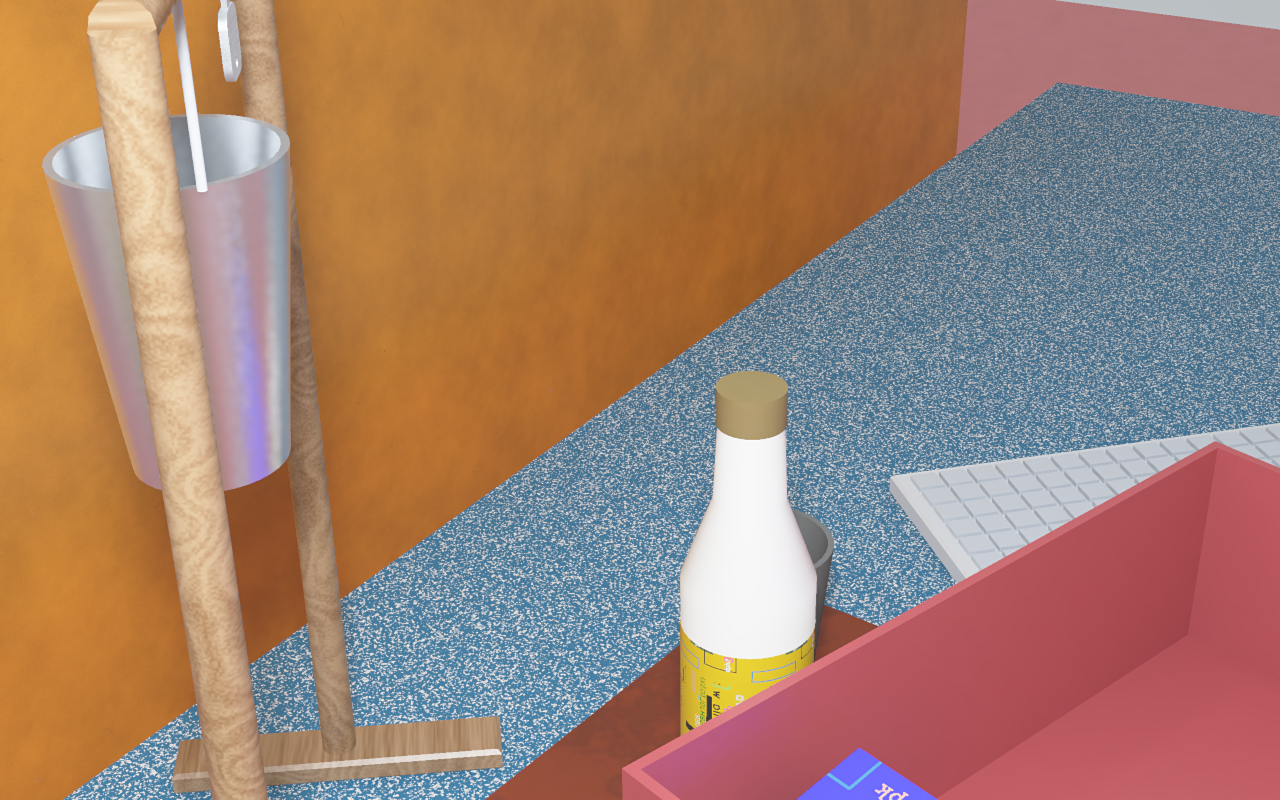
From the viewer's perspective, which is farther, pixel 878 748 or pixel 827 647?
pixel 827 647

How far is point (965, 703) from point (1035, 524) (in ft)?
0.77

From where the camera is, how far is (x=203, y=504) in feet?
1.56

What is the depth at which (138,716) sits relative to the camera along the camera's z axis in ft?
3.40

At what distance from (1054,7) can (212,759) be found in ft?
16.20

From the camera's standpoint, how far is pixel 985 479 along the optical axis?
106.8 centimetres

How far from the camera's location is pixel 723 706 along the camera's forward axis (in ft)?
2.47

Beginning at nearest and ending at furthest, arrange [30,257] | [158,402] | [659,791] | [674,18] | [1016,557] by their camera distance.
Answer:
1. [158,402]
2. [659,791]
3. [1016,557]
4. [30,257]
5. [674,18]

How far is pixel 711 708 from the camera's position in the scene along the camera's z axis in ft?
2.49

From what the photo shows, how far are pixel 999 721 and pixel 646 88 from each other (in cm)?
68.1

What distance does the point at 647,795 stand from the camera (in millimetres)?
659

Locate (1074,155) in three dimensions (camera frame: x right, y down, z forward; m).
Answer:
(0.416, -0.234, 1.646)

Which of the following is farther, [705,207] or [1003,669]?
[705,207]

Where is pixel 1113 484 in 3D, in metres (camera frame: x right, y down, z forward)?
(0.292, 0.052, 1.060)

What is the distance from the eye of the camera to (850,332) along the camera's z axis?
130.0 centimetres

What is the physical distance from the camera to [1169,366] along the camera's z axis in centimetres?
124.2

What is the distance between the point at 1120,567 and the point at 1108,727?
8.2cm
